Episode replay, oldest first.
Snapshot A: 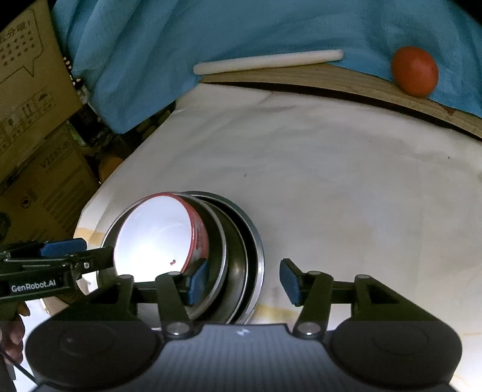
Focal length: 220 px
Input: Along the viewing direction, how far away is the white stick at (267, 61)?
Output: That's 27.4 centimetres.
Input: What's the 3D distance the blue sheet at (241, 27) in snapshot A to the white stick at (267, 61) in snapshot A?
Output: roughly 7.5 centimetres
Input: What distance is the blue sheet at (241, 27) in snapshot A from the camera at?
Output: About 25.9 centimetres from the camera.
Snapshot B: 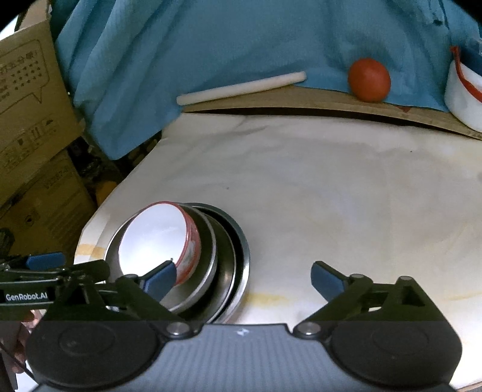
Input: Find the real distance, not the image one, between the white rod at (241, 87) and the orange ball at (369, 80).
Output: Close to 21.1 centimetres.
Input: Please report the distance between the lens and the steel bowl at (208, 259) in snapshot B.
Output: Somewhere near 17.4 centimetres.
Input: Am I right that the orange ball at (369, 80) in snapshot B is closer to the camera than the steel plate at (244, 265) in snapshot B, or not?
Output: No
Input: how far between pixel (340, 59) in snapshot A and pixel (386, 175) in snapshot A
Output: approx 19.4 centimetres
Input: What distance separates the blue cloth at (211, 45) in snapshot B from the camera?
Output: Roughly 31.3 centimetres.
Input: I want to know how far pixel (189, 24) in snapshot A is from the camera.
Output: Depth: 24.6 centimetres.
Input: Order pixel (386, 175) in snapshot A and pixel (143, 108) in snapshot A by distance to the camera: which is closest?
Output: It looks like pixel (386, 175) in snapshot A is nearer.
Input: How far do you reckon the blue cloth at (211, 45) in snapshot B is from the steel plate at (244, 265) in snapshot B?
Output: Roughly 35.8 centimetres in a straight line.
